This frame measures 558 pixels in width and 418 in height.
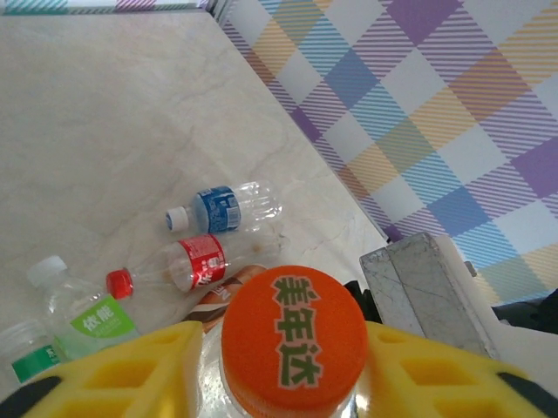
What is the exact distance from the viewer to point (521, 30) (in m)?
0.520

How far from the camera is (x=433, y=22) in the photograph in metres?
0.579

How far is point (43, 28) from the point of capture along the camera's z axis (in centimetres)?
49.2

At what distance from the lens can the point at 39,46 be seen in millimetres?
475

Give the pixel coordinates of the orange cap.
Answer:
[294,335]

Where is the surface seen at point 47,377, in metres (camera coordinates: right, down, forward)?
(-0.042, 0.031, 0.063)

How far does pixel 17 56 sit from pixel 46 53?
3.7cm

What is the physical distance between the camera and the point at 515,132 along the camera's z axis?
0.581 metres

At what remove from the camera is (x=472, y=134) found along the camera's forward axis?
620 millimetres

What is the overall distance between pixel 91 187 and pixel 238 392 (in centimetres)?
42.8

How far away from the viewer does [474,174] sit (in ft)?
2.121

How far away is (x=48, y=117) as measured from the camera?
436 millimetres

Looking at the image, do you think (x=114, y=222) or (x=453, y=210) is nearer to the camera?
(x=114, y=222)

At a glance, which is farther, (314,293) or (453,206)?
(453,206)

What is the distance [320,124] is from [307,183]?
7.59 inches

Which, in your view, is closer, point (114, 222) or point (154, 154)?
point (114, 222)

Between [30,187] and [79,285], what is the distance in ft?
0.426

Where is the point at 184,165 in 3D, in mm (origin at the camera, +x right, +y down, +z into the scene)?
(-137, -69, 522)
